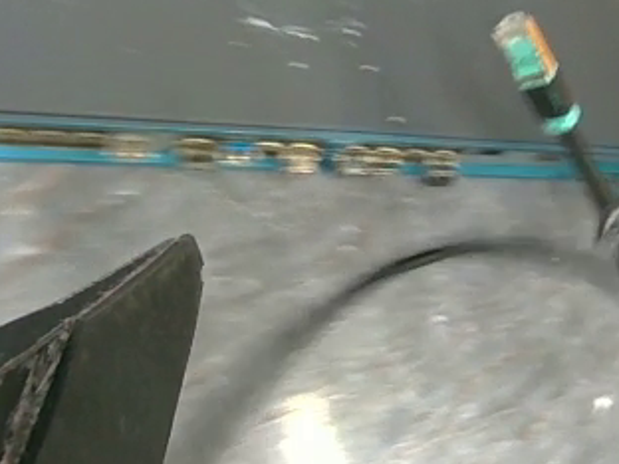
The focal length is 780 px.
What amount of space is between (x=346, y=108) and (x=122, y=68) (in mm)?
86

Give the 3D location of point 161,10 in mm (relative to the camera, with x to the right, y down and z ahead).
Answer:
(-55, -84, 297)

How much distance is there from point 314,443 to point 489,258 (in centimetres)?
11.7

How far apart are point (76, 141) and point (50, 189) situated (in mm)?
25

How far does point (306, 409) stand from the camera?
32.7 cm

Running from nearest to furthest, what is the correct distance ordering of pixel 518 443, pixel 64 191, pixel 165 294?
pixel 165 294 → pixel 64 191 → pixel 518 443

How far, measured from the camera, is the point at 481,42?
33.9 centimetres

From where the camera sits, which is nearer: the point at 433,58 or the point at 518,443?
the point at 433,58

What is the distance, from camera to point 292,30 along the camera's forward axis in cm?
31.2

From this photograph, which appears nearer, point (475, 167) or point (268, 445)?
point (268, 445)

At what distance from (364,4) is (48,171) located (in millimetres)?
143

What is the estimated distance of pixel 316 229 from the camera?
343mm

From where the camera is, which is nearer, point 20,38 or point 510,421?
point 20,38

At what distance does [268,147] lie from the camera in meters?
0.318

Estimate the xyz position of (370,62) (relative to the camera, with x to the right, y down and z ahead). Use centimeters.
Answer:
(2.5, -7.1, 31.9)

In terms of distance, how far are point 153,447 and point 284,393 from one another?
0.197 m

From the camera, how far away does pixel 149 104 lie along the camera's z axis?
28.8 centimetres

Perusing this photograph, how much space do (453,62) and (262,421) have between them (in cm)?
16.9

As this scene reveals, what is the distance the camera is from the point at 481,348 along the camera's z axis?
0.355 meters

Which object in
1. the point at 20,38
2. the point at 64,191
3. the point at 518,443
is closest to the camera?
the point at 20,38

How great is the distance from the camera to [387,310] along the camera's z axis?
346mm

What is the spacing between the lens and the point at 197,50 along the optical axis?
0.978 feet

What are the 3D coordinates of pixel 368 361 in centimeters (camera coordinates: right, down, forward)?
(2.6, 5.5, 33.8)
